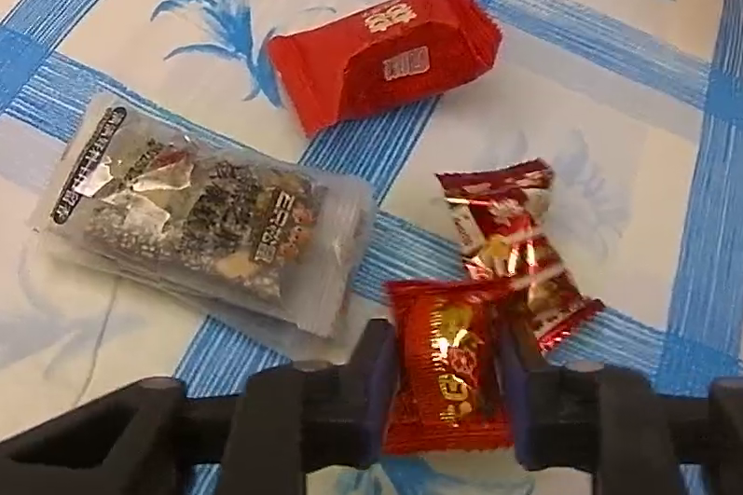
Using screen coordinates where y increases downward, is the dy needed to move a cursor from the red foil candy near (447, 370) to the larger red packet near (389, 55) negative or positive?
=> negative
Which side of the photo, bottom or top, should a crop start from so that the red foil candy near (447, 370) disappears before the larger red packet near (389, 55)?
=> bottom
